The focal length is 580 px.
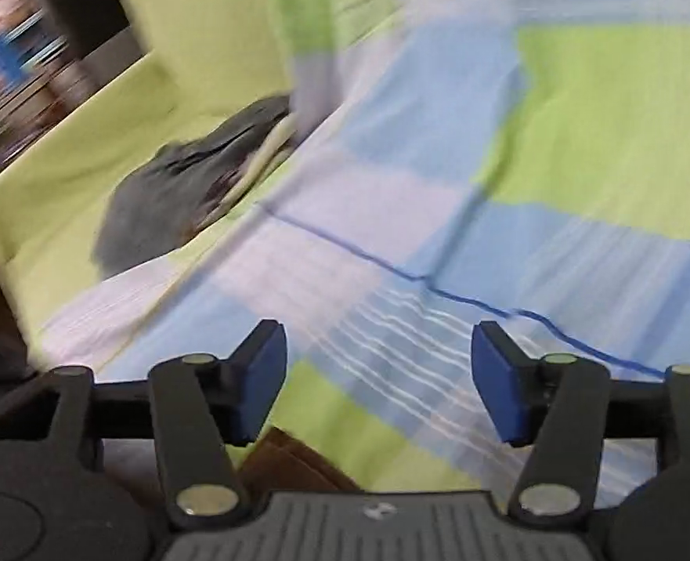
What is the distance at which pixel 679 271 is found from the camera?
0.223 meters

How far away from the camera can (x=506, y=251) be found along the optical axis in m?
0.291

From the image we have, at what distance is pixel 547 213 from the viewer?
0.295 m

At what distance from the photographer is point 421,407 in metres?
0.251

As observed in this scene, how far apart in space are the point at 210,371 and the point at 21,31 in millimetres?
3522

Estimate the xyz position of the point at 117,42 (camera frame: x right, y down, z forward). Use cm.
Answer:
(-103.8, -102.4, 230.0)

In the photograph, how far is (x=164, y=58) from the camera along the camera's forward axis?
115.5 cm

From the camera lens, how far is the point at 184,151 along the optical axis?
0.611 m

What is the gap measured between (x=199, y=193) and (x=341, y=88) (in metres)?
0.176

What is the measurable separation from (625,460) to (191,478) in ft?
0.497

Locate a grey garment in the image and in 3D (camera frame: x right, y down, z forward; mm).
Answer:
(182, 190), at (-166, -89, 573)

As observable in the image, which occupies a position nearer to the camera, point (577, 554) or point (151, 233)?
point (577, 554)

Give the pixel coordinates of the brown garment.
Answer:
(300,460)

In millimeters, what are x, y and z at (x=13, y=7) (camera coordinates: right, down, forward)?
(-2164, -1642, 2980)

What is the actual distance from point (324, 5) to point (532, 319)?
1.329ft

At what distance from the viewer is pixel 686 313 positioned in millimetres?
207

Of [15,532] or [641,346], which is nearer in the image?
[15,532]

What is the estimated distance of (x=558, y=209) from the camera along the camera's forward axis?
0.294 m

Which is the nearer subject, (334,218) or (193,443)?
(193,443)
